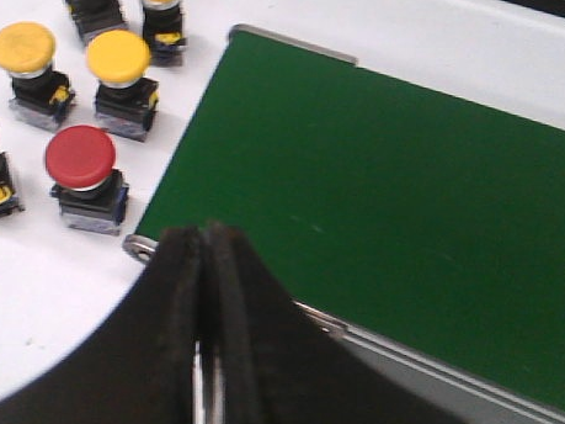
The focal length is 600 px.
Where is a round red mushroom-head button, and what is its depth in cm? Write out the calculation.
Location: (80, 155)
Endpoints: (46, 157), (115, 157)
Apparent size = 115 - 46 = 69 px
True size ≈ 3.6 cm
Distance = focal length * true size / apparent size = 600 * 3.6 / 69 = 31.3 cm
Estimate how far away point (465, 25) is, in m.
0.467
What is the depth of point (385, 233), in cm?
30.5
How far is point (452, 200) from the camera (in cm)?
31.5
